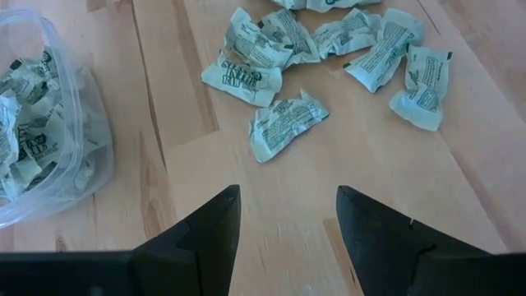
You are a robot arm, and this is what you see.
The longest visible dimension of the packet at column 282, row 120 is 5.0 centimetres.
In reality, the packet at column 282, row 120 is 2.6 centimetres wide.
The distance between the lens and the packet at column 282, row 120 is 17.0 centimetres.
